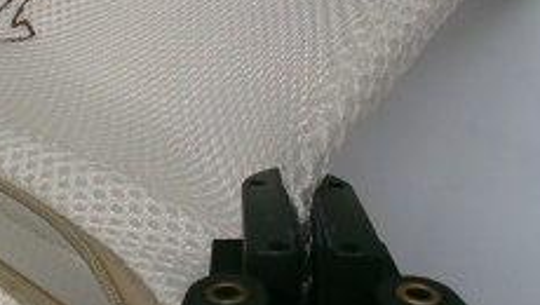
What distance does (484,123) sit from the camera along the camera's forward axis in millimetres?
197

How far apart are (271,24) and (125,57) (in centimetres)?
5.6

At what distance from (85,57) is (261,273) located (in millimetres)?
149

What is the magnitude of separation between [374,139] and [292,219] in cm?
11.5

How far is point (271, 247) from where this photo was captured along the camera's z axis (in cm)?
7.9

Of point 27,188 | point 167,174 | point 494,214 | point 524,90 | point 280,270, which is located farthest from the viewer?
point 524,90

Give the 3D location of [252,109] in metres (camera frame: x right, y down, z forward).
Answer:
(-0.006, -0.013, 0.162)

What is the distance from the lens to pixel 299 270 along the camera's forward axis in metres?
0.079

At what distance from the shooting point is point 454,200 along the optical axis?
0.586 feet

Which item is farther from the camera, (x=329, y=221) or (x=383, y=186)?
(x=383, y=186)

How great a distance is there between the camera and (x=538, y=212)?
0.174 meters

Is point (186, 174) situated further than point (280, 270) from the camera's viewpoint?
Yes

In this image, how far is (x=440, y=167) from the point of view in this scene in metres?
0.186

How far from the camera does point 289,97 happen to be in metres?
0.160

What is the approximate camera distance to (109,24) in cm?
20.5

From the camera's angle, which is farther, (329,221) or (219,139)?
(219,139)

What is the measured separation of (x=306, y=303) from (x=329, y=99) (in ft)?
0.152

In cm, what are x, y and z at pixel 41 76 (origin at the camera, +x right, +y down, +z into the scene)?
(-8.6, -2.9, 19.1)

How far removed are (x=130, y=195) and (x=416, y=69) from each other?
0.478 ft

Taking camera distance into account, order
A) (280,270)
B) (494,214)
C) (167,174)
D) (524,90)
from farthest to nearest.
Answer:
(524,90)
(494,214)
(167,174)
(280,270)

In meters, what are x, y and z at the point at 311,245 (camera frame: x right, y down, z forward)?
(0.007, 0.016, 0.089)

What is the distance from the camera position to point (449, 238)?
170 millimetres

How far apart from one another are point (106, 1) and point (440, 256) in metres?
0.163
